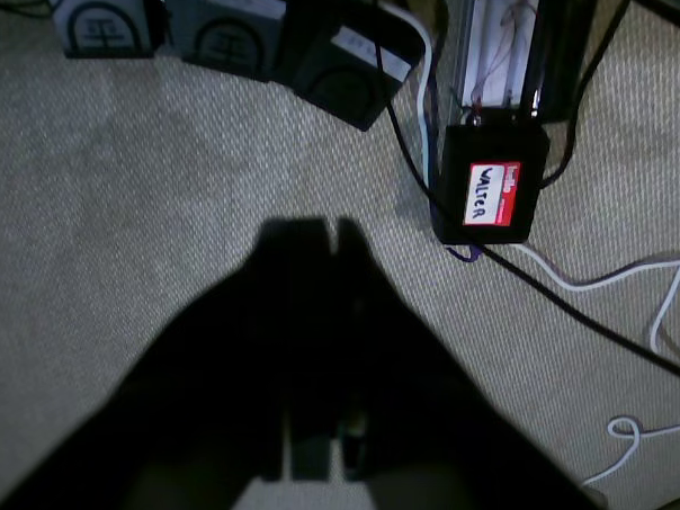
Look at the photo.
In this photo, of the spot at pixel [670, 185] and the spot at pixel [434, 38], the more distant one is the spot at pixel [670, 185].
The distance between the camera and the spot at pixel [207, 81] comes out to 65 cm.
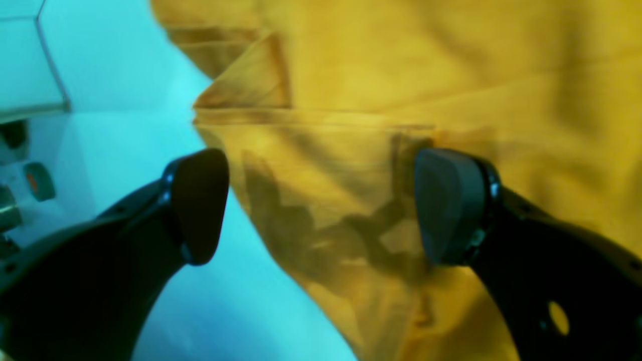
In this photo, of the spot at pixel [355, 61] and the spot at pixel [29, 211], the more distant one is the spot at pixel [29, 211].
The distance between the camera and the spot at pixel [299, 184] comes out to 13 cm.
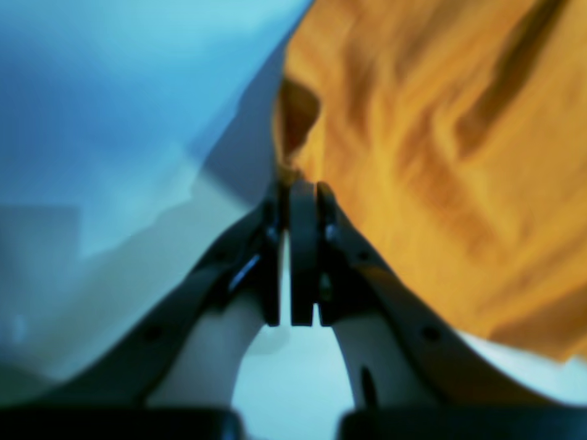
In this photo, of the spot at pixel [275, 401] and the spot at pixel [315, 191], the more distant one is the spot at pixel [275, 401].
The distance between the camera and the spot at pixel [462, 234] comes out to 20 cm.
